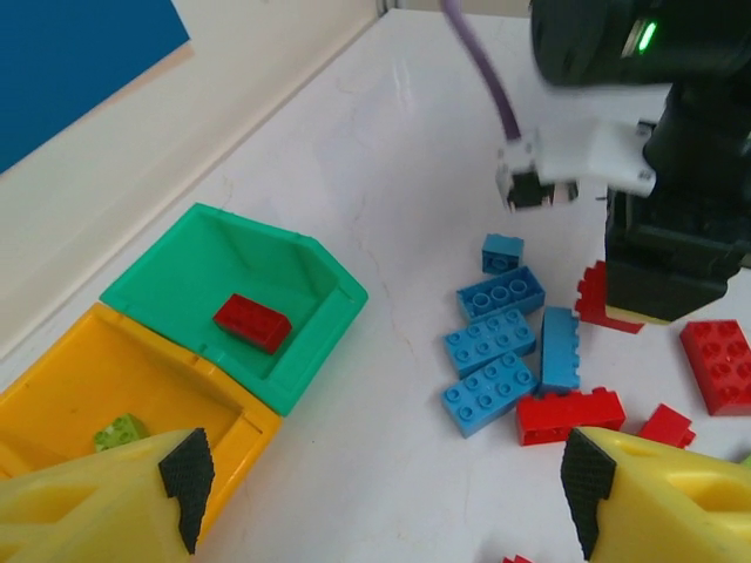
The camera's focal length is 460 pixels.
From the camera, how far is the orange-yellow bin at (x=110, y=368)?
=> 386mm
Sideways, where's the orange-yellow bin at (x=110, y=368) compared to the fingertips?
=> left by 227mm
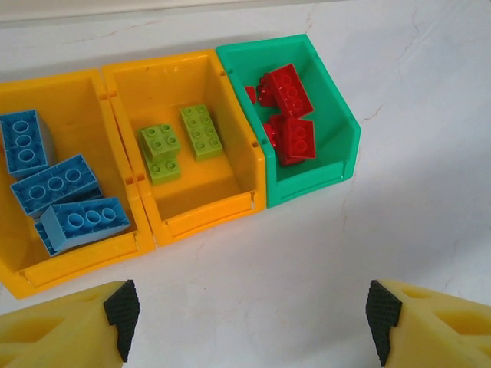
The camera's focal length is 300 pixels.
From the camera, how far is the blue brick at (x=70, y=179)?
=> 280mm
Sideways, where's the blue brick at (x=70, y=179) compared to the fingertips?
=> left by 166mm
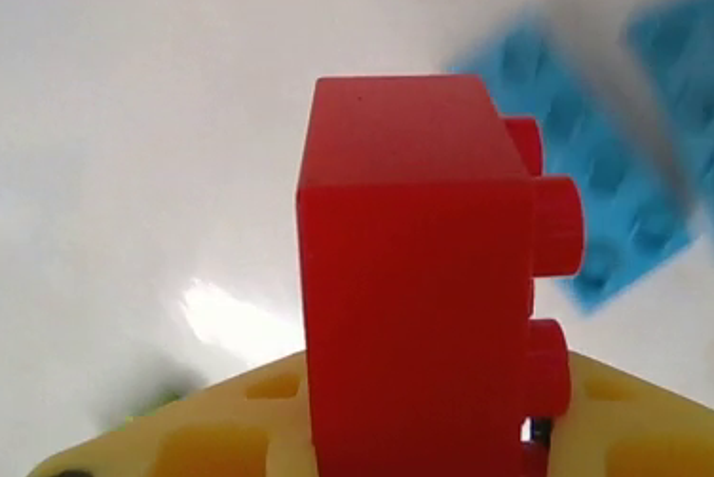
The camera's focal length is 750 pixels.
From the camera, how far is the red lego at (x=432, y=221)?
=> 62mm
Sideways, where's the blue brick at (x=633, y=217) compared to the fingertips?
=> right by 45mm
